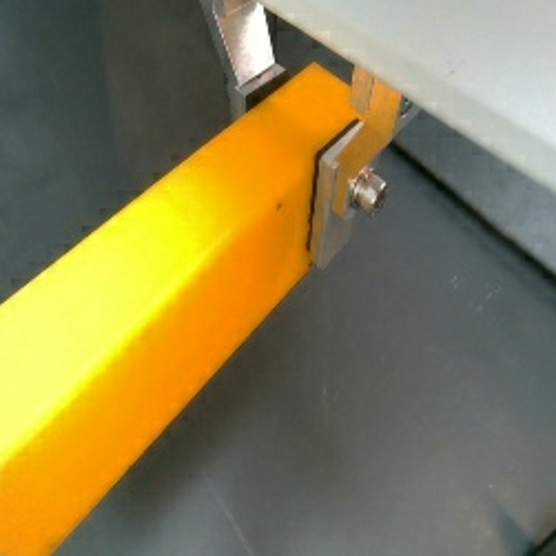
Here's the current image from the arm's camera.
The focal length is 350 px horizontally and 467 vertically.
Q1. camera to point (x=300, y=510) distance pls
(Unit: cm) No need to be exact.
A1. 19 cm.

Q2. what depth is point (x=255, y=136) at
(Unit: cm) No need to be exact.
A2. 13 cm.

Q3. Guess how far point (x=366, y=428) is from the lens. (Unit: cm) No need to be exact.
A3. 21 cm.

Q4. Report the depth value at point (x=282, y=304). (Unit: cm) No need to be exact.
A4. 24 cm.

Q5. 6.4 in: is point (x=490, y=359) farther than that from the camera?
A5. Yep.

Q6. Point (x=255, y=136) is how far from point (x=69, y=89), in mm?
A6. 121 mm.

